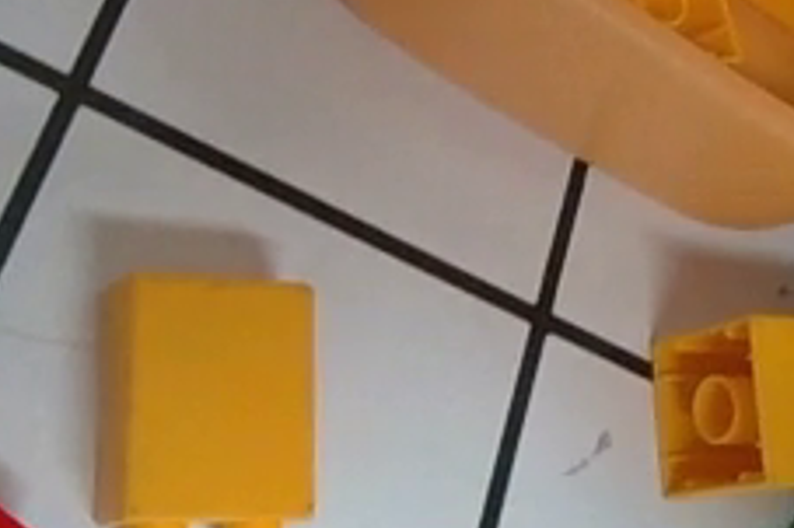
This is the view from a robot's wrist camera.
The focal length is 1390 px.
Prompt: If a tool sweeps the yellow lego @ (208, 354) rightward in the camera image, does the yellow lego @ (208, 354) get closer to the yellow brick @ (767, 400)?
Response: Yes.

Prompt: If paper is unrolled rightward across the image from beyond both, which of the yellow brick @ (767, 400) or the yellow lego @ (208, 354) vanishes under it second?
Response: The yellow brick.

